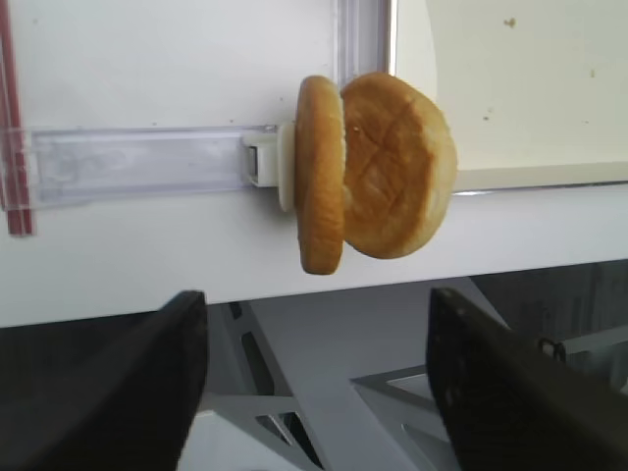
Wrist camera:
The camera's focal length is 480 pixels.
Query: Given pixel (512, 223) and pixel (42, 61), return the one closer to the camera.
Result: pixel (42, 61)
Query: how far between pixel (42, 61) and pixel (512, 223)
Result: ~285 millimetres
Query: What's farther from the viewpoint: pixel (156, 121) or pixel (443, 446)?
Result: pixel (443, 446)
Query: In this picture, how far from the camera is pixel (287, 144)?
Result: ~213 millimetres
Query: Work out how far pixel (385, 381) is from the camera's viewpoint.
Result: ~518 millimetres
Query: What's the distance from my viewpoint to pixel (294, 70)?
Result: ~259 millimetres
